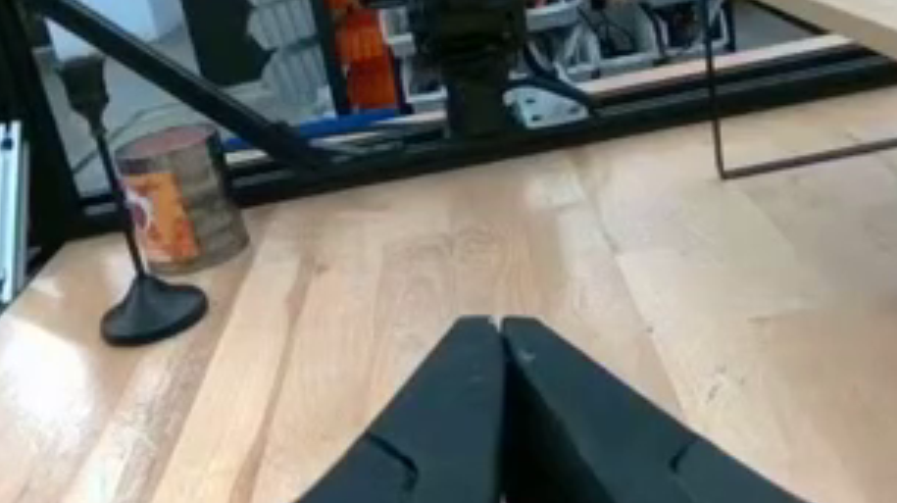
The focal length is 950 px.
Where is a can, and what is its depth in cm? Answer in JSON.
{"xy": [174, 180], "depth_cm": 65.7}
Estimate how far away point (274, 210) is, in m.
0.77
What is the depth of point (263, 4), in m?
3.00
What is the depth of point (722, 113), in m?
0.74
